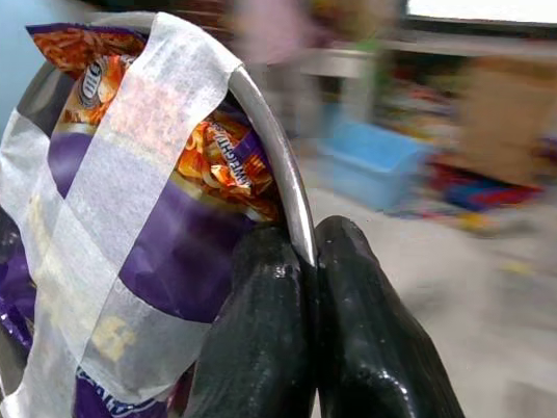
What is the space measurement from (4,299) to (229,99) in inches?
5.76

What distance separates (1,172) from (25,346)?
0.075 meters

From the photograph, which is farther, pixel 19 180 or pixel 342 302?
pixel 19 180

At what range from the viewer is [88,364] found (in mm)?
133

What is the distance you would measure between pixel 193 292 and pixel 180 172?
0.033 meters

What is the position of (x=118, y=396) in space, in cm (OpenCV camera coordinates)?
(-5.0, 5.9, 13.0)

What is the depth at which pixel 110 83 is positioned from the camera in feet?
0.411

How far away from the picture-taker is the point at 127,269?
0.391 ft

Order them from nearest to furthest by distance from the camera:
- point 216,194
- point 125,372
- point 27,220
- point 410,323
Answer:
point 410,323 < point 216,194 < point 125,372 < point 27,220

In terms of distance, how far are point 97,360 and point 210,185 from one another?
0.237 feet

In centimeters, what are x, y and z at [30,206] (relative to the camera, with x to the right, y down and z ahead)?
(-9.3, -0.1, 15.5)

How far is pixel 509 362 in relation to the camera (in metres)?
0.941

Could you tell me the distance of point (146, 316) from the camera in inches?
4.71

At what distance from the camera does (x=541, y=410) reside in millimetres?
871

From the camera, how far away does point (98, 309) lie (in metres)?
0.127

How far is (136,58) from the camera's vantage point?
0.120m

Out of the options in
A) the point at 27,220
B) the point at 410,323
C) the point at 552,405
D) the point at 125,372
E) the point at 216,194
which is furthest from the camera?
the point at 552,405

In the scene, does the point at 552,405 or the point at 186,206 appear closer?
the point at 186,206

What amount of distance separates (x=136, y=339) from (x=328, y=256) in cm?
7.4

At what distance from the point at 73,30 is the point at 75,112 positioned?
0.97 inches

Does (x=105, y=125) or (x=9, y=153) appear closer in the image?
(x=105, y=125)

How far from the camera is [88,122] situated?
131 mm

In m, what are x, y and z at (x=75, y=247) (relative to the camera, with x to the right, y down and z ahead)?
(-0.065, 0.012, 0.132)
